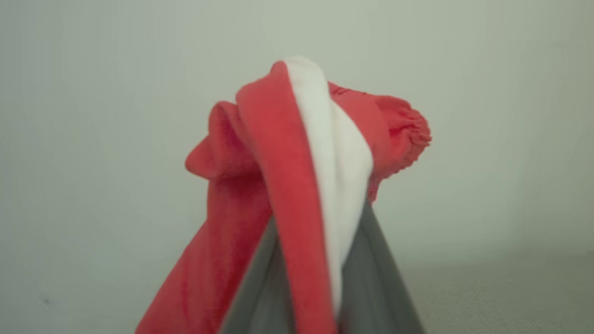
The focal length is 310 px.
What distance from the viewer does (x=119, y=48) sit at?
64.1 centimetres

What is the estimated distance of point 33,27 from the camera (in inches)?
24.64

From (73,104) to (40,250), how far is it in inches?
14.43

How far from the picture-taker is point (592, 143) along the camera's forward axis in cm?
69.4

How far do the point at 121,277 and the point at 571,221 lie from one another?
1151mm

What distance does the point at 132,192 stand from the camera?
71.7 cm

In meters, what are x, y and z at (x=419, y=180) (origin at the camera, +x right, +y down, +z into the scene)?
(0.294, 0.032, 0.722)

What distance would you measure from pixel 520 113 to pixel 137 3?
85.5 centimetres

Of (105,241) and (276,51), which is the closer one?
(276,51)

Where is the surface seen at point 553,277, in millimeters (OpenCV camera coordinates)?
(489, 211, 552)

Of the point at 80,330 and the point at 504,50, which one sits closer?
the point at 504,50

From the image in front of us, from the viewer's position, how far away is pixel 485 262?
77.9 centimetres

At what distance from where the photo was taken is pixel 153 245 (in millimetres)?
750

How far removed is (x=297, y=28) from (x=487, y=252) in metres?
0.723

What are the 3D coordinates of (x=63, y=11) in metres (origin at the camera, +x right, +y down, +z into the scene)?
(-0.471, -0.314, 0.621)

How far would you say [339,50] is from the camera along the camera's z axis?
64.4 cm

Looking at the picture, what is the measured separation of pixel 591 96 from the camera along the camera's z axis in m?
0.663

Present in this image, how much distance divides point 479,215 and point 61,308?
107.9 cm

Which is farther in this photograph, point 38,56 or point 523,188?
point 523,188

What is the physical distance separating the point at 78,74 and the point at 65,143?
155mm

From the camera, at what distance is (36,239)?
28.63 inches
